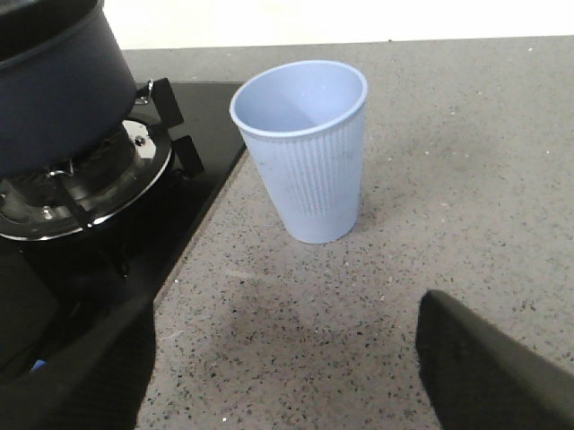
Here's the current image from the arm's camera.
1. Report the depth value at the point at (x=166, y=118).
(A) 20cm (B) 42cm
B
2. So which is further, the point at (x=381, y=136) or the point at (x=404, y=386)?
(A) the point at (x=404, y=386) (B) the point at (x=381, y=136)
B
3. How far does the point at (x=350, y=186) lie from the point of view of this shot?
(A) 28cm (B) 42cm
A
